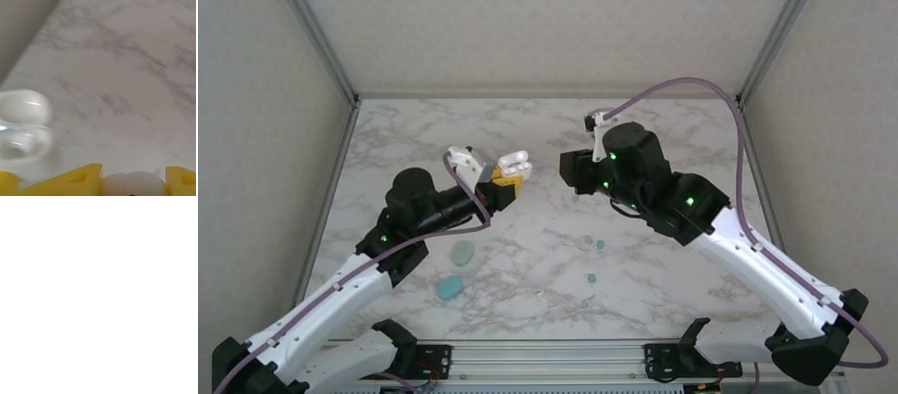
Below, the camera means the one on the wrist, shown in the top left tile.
How much farther than the point at x=138, y=181 is the point at x=172, y=60 from the camera, in inches? A rough figure will do. Tell me briefly.
About 17 inches further away.

how far away is the point at x=172, y=60 from the point at x=78, y=89
Use inches. A rough figure will do. Tell me briefly.
Roughly 8 inches.

Let me know the depth of the point at x=78, y=89. Use inches. A rough figure will do. Tell me briefly.
About 24 inches.

Length of the straight line joining the point at x=59, y=17 and the point at x=102, y=29, in inches? A rough figure will do. Tell me briefly.
roughly 7 inches

What's the range from the camera to the point at x=102, y=29, in inches? A rough figure will do. Tell me briefly.
About 26 inches.

Please compare the point at x=155, y=69 and the point at x=59, y=17 and say which is nearer to the camera. Answer in a sentence.
The point at x=155, y=69 is closer to the camera.

